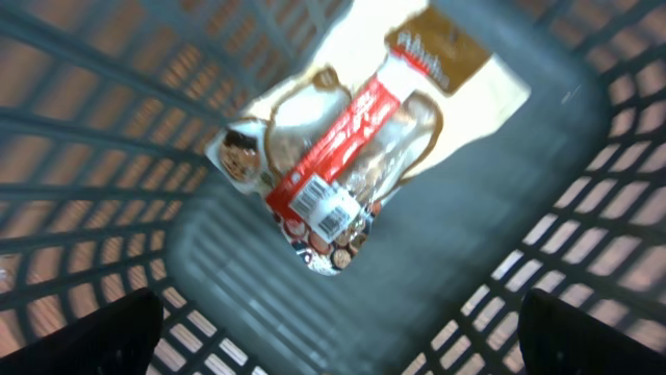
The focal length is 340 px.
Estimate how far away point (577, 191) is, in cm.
24.6
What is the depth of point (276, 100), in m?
0.273
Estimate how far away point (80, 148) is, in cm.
16.4
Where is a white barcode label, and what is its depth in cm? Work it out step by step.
Location: (325, 204)
Opposite edges: (305, 186), (346, 227)
Span in the image = √((346 - 305)² + (227 - 186)²) = 58 px
Physical span ≈ 4.4 cm
Depth = focal length × physical span / span in the image = 340 × 4.4 / 58 = 25.8 cm
